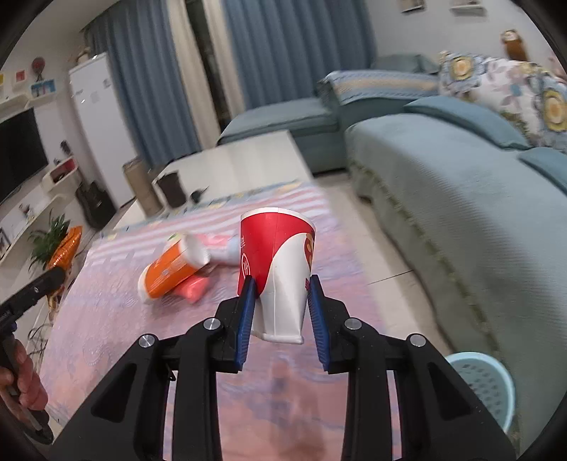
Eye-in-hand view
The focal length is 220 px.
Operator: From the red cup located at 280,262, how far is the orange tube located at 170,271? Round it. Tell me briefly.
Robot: Estimated: 0.23 m.
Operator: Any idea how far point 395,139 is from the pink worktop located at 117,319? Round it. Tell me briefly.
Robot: Somewhere around 0.91 m.
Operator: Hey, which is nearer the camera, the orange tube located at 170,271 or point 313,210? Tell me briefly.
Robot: The orange tube located at 170,271 sits closer.
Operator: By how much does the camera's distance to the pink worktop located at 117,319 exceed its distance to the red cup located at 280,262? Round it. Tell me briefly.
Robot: My estimate is 0.18 m.
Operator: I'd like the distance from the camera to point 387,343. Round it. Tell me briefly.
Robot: The depth is 0.07 m.
